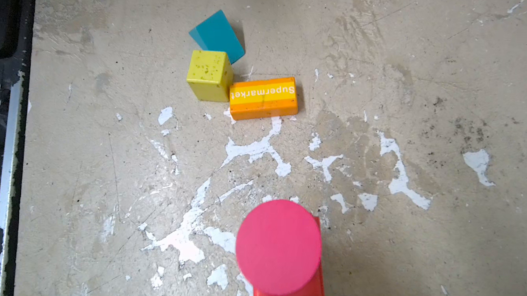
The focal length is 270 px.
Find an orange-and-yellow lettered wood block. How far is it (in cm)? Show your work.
Position in the image: (262, 98)
Edges: (229, 102), (296, 95)
Apparent size = √((296 − 229)² + (102 − 95)²) = 67 px
True size ≈ 5.8 cm
Depth = focal length × true size / apparent size = 270 × 5.8 / 67 = 23.4 cm
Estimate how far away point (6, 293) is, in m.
0.201
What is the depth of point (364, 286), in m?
0.195
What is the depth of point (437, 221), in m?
0.208
